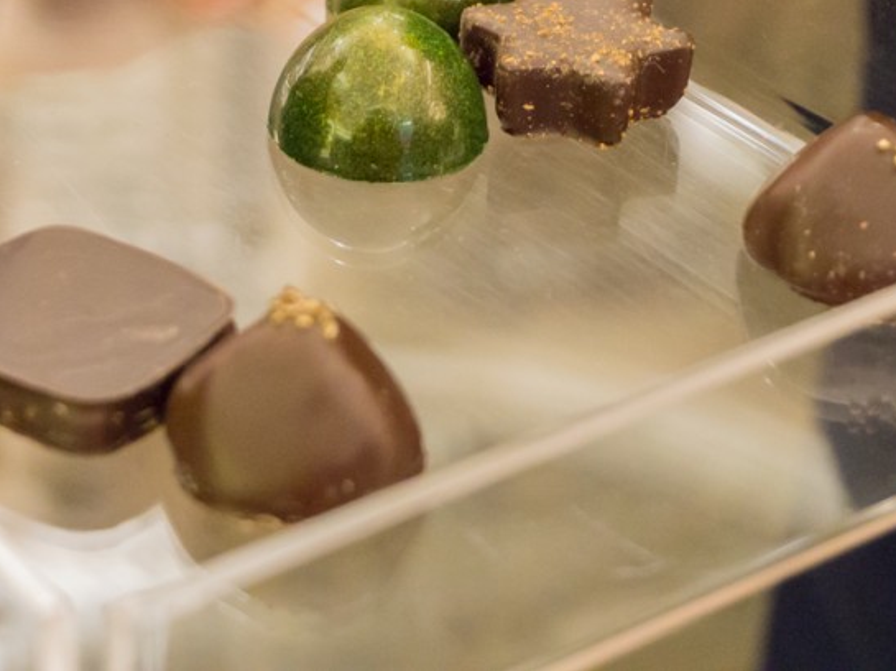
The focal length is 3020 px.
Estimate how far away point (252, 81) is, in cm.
40.6
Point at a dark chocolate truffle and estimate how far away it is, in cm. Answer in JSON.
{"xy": [66, 337], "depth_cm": 34.1}
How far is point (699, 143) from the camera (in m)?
0.40
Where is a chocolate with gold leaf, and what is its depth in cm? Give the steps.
Location: (290, 416)
Endpoints: (165, 428), (408, 407)
Size in pixels = √((408 - 165)² + (428 - 407)²) = 244 px
Real size ≈ 2.6 cm
Depth = focal length × real size / size in pixels = 3020 × 2.6 / 244 = 32.2 cm
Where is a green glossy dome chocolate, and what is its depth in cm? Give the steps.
Location: (378, 99)
Endpoints: (277, 92), (485, 106)
Size in pixels = √((485 - 277)² + (106 - 92)²) = 208 px
Real size ≈ 2.6 cm
Depth = focal length × real size / size in pixels = 3020 × 2.6 / 208 = 37.8 cm
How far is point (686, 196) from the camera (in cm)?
39.0
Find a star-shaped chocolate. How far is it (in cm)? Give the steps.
Location: (576, 60)
Endpoints: (457, 41), (691, 73)
Size in pixels = √((691 - 457)² + (73 - 41)²) = 236 px
Real size ≈ 3.1 cm
Depth = focal length × real size / size in pixels = 3020 × 3.1 / 236 = 39.7 cm
